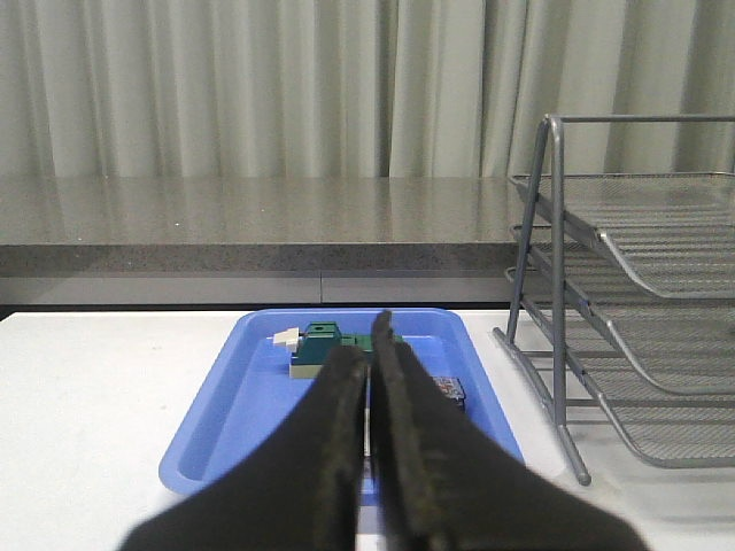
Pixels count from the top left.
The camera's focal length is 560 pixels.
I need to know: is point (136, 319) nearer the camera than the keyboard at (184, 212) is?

no keyboard visible

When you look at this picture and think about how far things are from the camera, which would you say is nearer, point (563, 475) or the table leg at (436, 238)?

table leg not found

